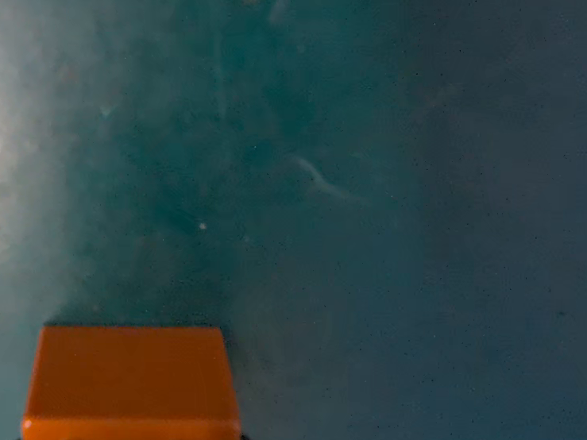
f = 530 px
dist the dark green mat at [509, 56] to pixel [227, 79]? About 0.039 meters.
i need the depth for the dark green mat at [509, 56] About 0.087 meters.
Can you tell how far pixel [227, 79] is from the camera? About 0.076 meters.
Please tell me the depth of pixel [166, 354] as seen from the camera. About 0.086 meters.
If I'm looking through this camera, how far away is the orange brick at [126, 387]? About 0.077 meters.
